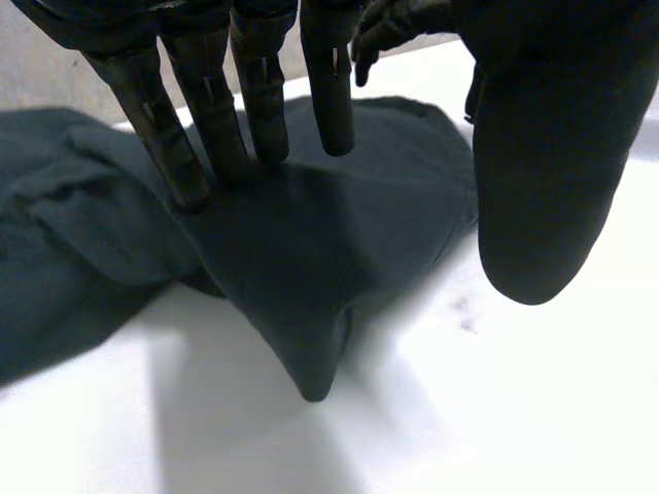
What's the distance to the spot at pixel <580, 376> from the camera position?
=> 191 mm
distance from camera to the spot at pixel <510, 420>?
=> 177 mm
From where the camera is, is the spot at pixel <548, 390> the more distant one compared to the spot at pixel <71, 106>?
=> No
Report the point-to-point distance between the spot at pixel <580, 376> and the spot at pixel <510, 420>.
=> 44 mm
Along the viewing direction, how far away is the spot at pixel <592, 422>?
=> 175 mm
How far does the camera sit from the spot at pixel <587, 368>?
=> 193 mm
